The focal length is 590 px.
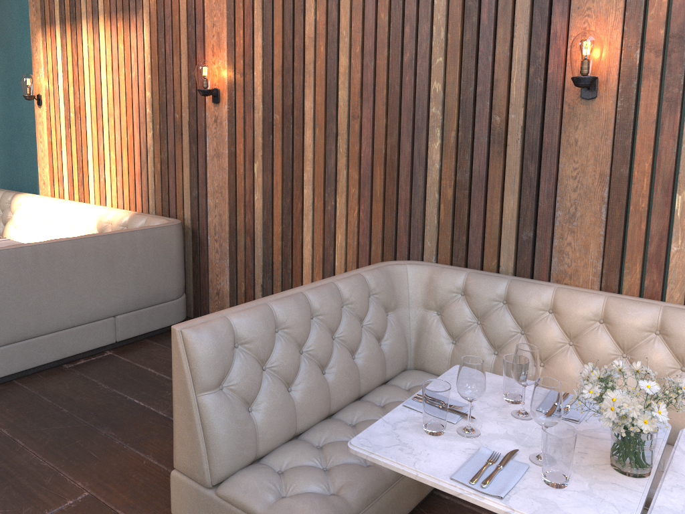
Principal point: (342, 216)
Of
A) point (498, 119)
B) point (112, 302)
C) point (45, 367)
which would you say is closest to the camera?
point (498, 119)

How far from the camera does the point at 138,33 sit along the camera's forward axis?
5.03 m

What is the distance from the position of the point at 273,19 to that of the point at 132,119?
6.08 feet

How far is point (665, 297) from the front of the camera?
9.22ft

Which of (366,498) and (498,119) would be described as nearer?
(366,498)

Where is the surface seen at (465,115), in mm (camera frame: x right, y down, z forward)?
(692, -570, 3320)

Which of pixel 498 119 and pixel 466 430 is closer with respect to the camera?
pixel 466 430

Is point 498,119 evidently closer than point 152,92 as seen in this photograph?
Yes

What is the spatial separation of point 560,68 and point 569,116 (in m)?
0.25

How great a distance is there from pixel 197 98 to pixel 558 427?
3.80 metres

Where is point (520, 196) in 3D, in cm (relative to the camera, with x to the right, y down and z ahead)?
(97, -11, 323)

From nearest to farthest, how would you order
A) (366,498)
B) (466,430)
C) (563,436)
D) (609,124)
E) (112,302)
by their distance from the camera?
(563,436), (466,430), (366,498), (609,124), (112,302)

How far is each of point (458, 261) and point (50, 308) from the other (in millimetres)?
2645

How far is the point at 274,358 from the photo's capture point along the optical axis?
8.33 feet

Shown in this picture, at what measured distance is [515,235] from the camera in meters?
3.23

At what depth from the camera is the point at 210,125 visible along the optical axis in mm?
4633

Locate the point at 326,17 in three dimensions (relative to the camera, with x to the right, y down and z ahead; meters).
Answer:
(-0.11, -1.30, 3.84)

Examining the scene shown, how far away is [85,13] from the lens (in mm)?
5485

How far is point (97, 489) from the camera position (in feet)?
8.73

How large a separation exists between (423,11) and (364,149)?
2.94ft

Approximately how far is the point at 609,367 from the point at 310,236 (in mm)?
2075

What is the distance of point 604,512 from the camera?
1511 mm

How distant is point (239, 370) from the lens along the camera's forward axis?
93.2 inches
